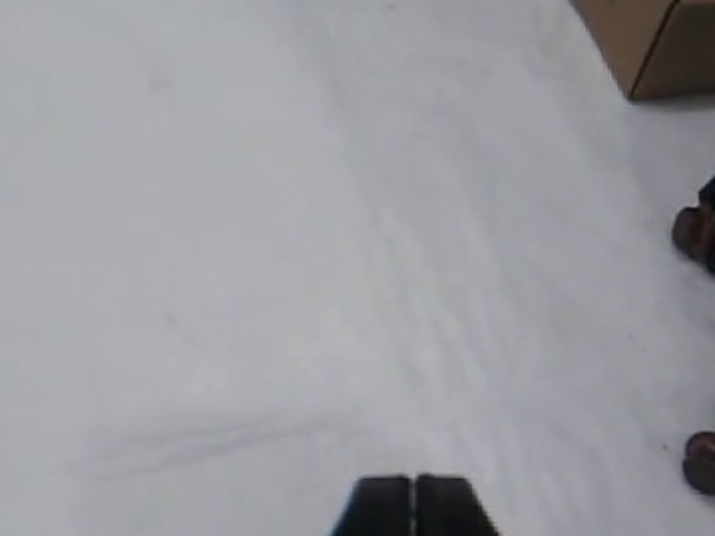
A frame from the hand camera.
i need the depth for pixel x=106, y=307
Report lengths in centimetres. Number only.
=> 30.9
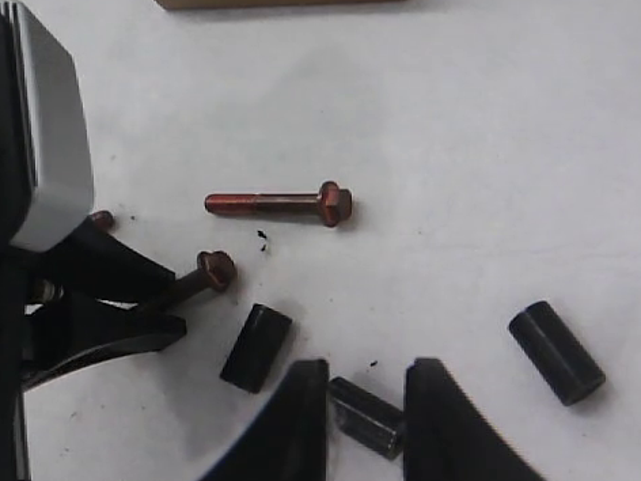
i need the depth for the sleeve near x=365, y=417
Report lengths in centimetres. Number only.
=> 24.3
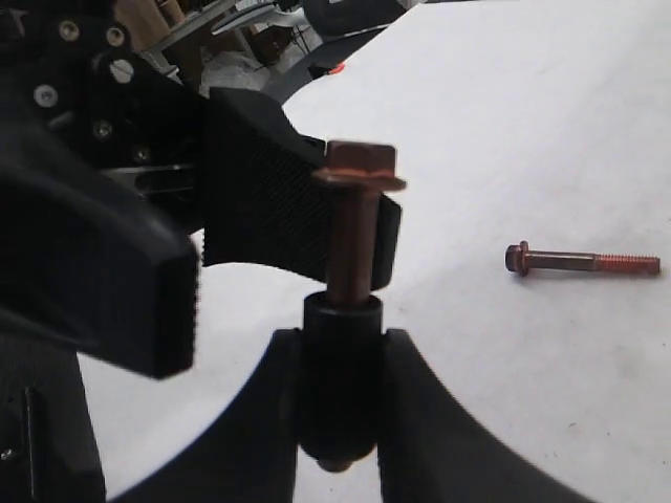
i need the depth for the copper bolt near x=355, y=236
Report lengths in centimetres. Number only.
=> 10.4
